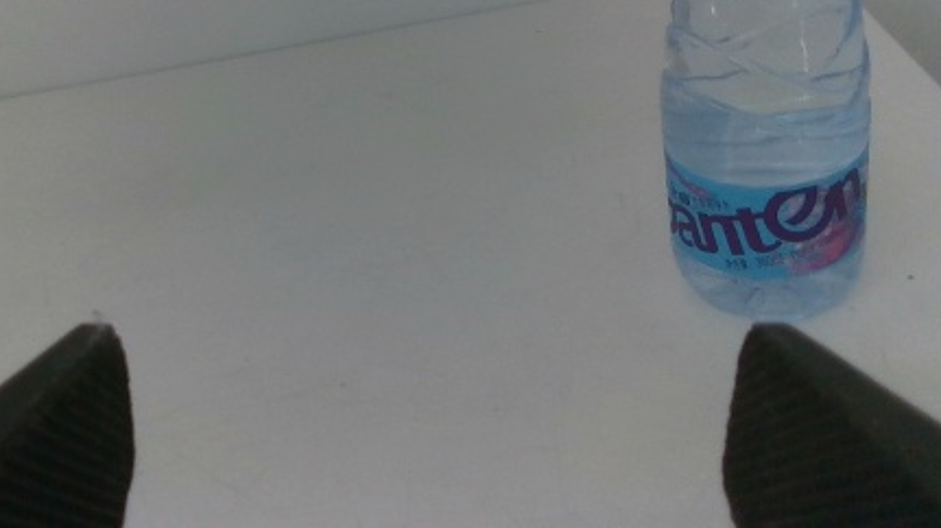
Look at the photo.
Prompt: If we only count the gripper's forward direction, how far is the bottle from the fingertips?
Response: Approximately 18.8 cm.

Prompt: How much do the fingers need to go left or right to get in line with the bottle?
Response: Right 11.0 cm.

